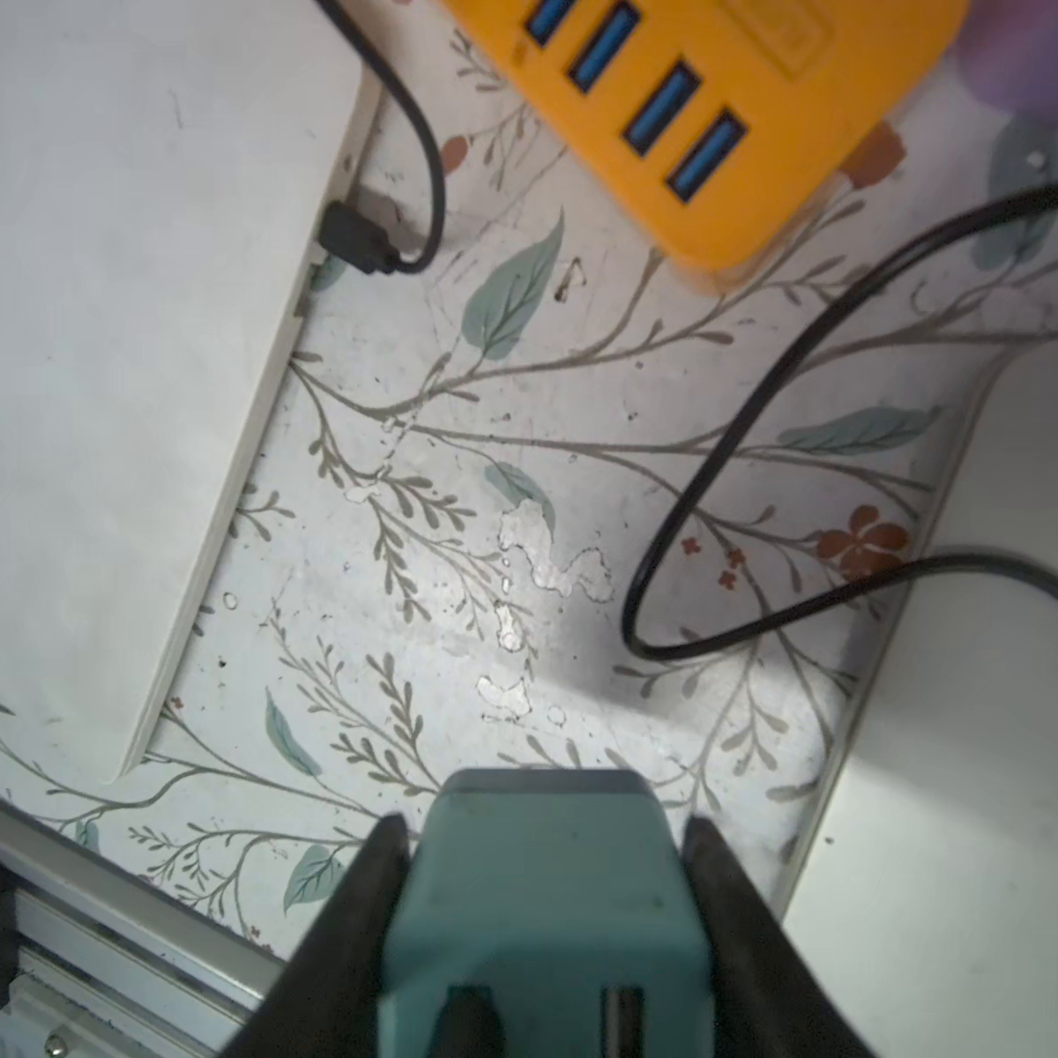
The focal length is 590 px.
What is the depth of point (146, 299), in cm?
14.2
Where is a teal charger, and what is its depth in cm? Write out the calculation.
Location: (544, 912)
Opposite edges: (394, 913), (698, 913)
Apparent size = 698 − 394 = 304 px
True size ≈ 3.7 cm
Depth = focal length × true size / apparent size = 590 × 3.7 / 304 = 7.2 cm
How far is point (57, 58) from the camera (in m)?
0.134
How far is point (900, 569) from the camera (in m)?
0.113
